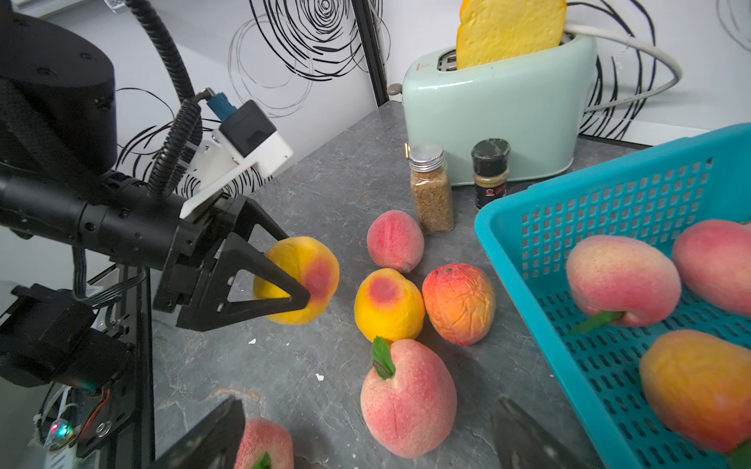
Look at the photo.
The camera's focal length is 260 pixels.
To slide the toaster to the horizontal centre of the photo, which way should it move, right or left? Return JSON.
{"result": "left"}
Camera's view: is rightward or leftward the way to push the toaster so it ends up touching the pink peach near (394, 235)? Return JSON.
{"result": "leftward"}
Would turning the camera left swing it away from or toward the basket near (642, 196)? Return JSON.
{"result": "away from"}
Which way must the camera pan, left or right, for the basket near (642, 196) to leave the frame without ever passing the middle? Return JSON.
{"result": "left"}
